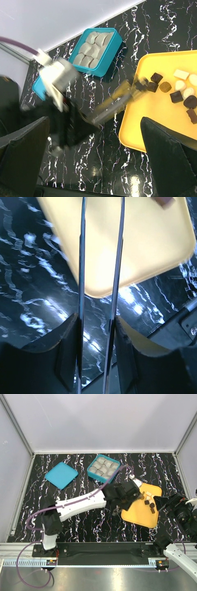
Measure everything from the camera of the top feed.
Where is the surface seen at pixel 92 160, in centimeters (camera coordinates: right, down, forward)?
(-1.9, 20.0, 51.7)

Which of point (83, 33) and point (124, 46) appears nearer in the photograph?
point (124, 46)

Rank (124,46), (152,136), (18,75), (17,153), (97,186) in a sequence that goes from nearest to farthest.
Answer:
(17,153) < (152,136) < (97,186) < (124,46) < (18,75)

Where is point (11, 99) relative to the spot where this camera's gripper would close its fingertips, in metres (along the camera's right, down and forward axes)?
(-0.102, -0.020, 0.043)

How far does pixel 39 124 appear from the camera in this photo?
0.406 ft

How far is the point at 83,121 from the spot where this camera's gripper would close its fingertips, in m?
0.16

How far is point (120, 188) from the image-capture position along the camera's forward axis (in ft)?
1.43

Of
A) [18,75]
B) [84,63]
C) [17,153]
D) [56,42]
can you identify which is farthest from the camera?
[18,75]

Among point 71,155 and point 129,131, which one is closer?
point 129,131

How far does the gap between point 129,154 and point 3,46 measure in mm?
955

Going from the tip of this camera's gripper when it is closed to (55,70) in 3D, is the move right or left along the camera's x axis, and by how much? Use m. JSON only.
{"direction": "left", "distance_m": 0.061}

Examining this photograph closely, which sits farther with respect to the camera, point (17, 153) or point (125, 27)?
point (125, 27)

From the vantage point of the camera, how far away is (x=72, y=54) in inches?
28.15

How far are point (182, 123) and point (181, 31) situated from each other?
0.986 feet

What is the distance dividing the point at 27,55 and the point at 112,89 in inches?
29.74

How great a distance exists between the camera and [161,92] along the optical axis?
47.0 centimetres

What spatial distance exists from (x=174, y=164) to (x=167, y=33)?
0.55m

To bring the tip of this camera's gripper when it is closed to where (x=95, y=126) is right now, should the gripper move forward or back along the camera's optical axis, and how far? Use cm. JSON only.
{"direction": "forward", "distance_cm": 18.7}

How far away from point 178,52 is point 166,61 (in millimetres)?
39

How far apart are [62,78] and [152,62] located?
37.4cm

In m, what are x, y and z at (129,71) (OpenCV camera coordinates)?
(0.109, -0.094, 0.567)

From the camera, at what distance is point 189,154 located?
7.1 centimetres

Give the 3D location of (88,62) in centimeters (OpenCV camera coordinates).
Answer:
(-4.2, -15.0, 66.4)

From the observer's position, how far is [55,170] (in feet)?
1.93

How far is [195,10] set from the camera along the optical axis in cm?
51.2

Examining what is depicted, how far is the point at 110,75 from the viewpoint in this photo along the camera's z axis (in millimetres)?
611

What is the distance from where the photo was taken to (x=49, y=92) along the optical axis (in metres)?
0.26
